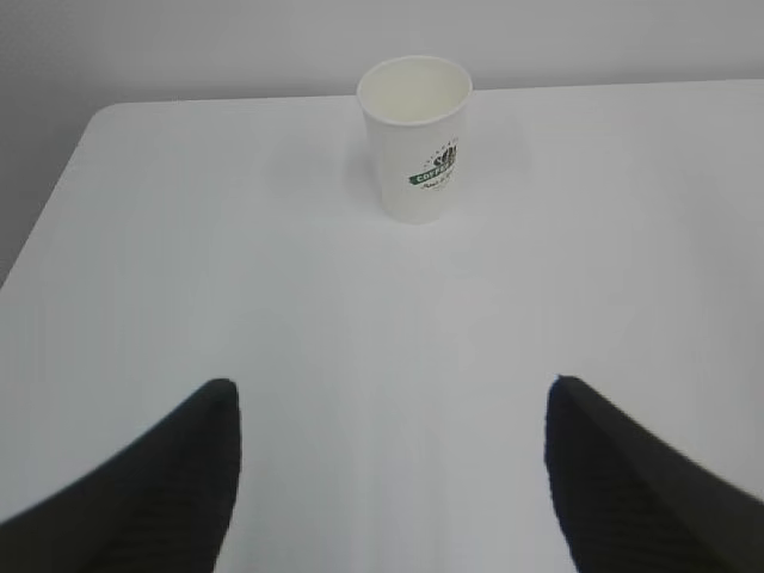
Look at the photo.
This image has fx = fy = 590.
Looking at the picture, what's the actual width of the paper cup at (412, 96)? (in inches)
2.8

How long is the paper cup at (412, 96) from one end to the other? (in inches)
5.1

